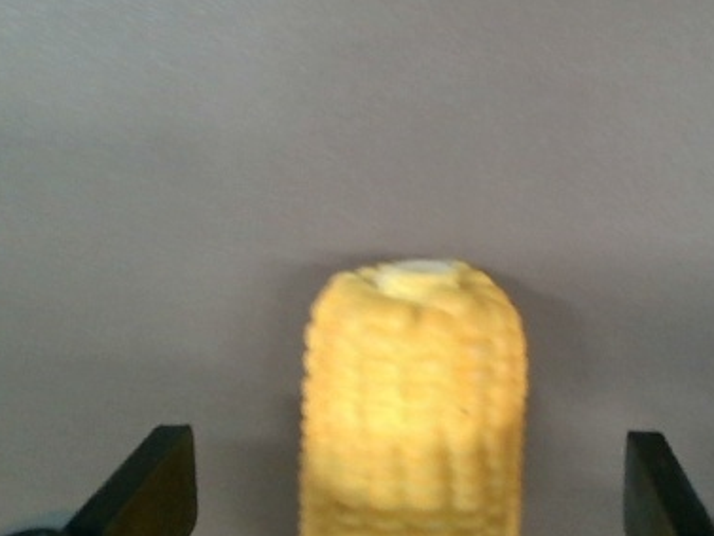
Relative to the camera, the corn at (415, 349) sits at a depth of 14.9cm.
